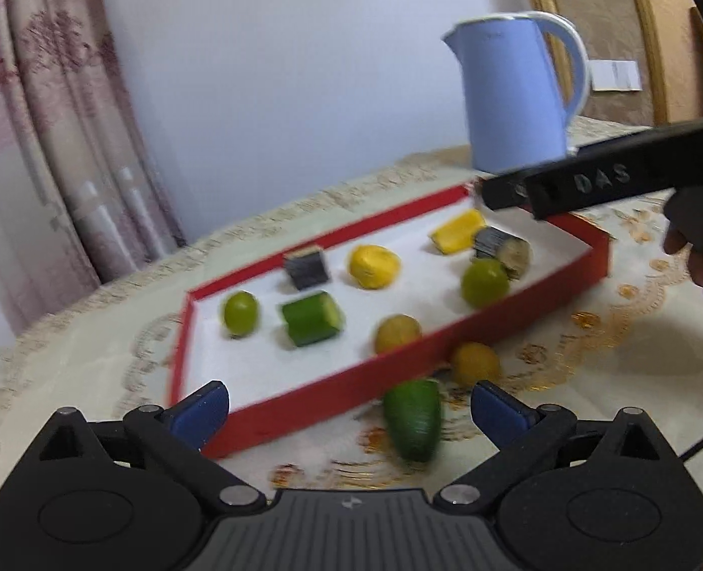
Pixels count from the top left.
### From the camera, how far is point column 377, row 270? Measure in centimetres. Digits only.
29.9

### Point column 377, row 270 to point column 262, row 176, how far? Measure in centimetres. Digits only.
97.3

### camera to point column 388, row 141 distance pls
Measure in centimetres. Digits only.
107.8

